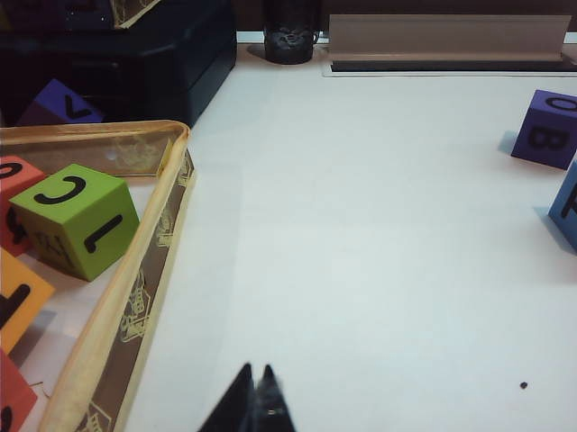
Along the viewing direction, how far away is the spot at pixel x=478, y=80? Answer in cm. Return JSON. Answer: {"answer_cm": 56.6}
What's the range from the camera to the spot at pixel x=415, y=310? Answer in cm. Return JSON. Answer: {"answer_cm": 25.6}
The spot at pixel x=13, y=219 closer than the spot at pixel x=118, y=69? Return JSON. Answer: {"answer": true}
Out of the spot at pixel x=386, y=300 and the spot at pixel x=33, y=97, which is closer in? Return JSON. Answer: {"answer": "spot at pixel x=386, y=300"}
